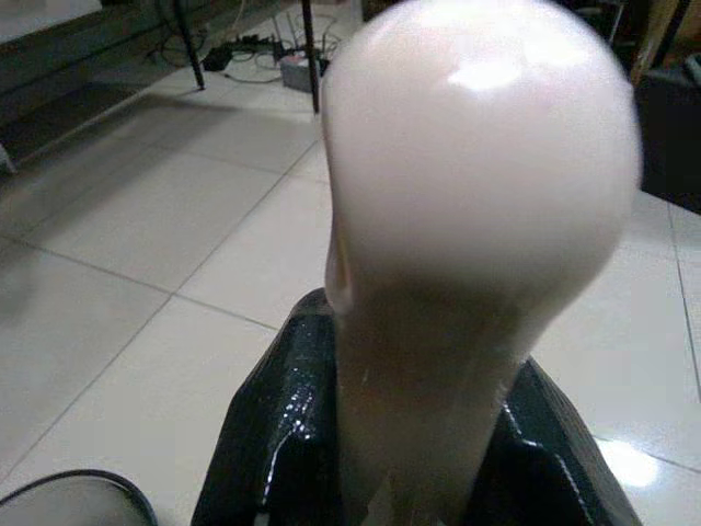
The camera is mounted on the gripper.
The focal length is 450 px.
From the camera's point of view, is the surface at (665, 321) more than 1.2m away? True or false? false
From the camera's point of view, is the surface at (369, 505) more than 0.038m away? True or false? true
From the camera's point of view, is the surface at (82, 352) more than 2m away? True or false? false
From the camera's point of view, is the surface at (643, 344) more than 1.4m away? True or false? false
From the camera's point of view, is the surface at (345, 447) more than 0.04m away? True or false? true
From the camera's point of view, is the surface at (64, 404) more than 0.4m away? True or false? true
